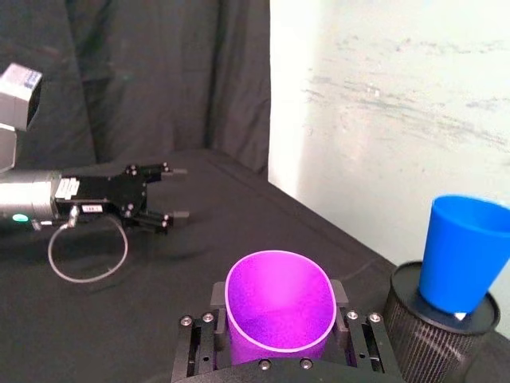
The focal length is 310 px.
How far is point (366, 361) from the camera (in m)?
0.122
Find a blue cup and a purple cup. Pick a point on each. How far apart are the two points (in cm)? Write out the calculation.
Blue cup: at (468, 235), depth ~ 21.7 cm
Purple cup: at (279, 291), depth ~ 17.0 cm
Offset in the image plane ~ 13.8 cm
Depth offset = 21.7 - 17.0 = 4.7 cm
Straight-line distance = sqrt(offset in the image plane**2 + depth offset**2) = sqrt(13.8**2 + 4.7**2) = 14.6 cm
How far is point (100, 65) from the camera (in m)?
0.697
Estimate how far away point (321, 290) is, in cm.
15.5
